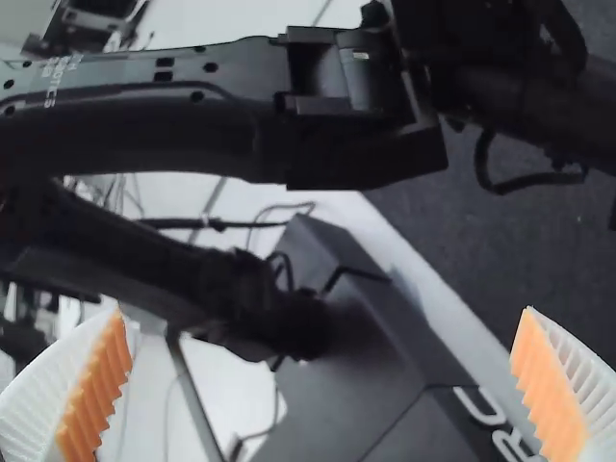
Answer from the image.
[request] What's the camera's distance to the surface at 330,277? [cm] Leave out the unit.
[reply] 51.1
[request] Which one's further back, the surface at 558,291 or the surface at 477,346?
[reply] surface at 477,346
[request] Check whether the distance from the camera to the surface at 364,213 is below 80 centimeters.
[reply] Yep.
